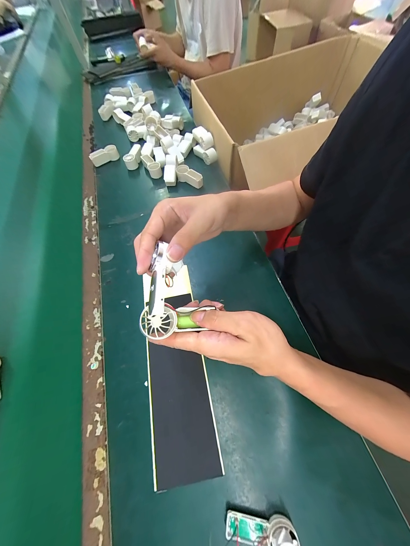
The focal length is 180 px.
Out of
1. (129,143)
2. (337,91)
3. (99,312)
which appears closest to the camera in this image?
(99,312)

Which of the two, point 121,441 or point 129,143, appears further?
point 129,143

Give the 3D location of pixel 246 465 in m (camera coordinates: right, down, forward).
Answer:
(0.065, 0.301, 0.285)

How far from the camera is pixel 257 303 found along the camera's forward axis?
395mm

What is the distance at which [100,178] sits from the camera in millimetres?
614

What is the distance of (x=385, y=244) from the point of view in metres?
0.218

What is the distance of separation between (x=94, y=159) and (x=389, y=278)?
830mm

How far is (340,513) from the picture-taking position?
10.43 inches

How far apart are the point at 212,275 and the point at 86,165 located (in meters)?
0.596

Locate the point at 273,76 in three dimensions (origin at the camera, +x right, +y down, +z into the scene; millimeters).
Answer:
(282, -808, 750)

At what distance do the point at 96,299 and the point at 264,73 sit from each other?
3.358 feet

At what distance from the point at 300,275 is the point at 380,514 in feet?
1.204

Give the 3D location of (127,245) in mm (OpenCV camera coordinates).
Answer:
(-207, -72, 485)

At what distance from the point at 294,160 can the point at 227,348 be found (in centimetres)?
55.3

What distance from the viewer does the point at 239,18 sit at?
0.804 meters

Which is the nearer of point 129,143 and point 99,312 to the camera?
point 99,312

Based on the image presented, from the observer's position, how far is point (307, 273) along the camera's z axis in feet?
1.200

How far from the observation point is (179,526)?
265 mm

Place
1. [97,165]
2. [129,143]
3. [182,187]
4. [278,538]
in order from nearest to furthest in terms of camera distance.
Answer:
1. [278,538]
2. [182,187]
3. [97,165]
4. [129,143]

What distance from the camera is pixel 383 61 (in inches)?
7.39

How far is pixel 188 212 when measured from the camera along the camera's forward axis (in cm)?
22.1

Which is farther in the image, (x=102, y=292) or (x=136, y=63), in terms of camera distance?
(x=136, y=63)

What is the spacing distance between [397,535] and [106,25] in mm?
2999
